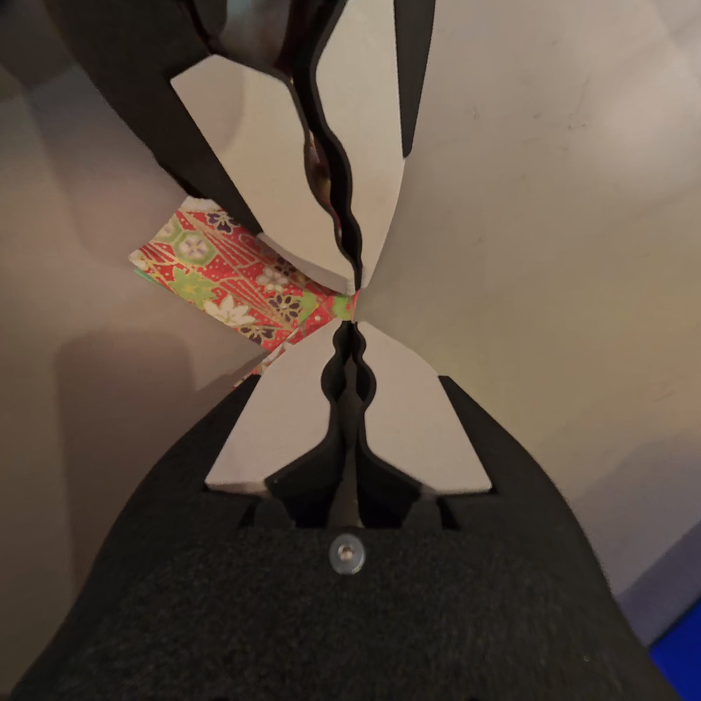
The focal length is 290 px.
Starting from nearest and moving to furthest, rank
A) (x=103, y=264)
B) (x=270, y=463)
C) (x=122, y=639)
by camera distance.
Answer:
(x=122, y=639), (x=270, y=463), (x=103, y=264)

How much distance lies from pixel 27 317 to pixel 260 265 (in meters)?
0.097

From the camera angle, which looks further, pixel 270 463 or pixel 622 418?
pixel 622 418

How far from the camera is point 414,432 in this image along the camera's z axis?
0.076 metres

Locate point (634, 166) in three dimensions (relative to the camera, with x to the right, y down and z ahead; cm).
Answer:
(17.8, -11.6, 18.4)

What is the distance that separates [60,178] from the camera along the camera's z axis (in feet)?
0.427

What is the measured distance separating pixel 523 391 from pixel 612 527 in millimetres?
86

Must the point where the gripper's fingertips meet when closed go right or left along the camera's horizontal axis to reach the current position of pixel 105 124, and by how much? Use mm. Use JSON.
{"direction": "left", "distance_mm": 112}

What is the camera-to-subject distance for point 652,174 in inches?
7.33

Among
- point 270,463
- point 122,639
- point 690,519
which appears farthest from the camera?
point 690,519

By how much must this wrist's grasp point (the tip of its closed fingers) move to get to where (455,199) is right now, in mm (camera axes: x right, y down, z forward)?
(58, -72, 19)

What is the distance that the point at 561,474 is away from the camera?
6.11 inches

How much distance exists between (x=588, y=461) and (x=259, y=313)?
0.620 ft

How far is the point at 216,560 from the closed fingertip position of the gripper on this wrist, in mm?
107

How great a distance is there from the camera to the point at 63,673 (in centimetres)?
4.0

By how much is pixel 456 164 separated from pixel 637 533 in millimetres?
224

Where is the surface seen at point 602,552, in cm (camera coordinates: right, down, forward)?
(13.2, 10.6, 15.4)

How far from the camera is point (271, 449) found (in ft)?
0.232

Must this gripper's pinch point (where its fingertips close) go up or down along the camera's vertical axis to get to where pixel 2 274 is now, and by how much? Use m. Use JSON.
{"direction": "up", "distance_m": 0.021}

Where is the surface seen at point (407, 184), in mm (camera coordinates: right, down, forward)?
(31, -89, 158)

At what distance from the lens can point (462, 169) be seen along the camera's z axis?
165mm

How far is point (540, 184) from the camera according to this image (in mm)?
172

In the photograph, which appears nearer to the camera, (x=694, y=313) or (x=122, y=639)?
(x=122, y=639)

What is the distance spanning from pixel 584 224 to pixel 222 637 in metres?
0.235

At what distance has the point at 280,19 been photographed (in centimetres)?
8.3

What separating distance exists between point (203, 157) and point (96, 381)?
0.342ft
